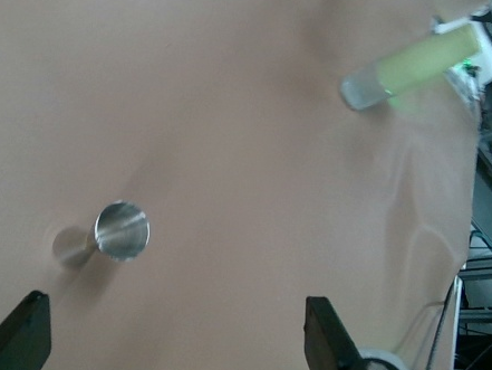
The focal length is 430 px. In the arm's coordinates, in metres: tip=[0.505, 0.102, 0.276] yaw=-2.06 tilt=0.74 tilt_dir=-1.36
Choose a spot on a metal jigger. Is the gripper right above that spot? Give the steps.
Metal jigger: pixel (127, 219)
Going straight down, the gripper lands at: (13, 305)
Offset right in the picture ≈ 0.061 m
Offset up in the picture ≈ 0.066 m
Picture right, in the arm's axes = (cos(yaw), sin(yaw)) = (cos(-2.06), sin(-2.06)) = (-0.470, -0.883)
Picture up, in the arm's axes = (-sin(yaw), cos(yaw)) = (0.883, -0.470)
Move = offset right · picture right + offset up · picture up = 0.061 · (-0.470, -0.883) + 0.066 · (0.883, -0.470) = (0.030, -0.085) m
New position = tip + move = (0.505, 0.102) + (0.030, -0.085) = (0.535, 0.017) m
Distance to move = √(0.030² + (-0.085)²) = 0.090 m
Lined up (within 0.02 m)? 0.090 ≥ 0.02, so no
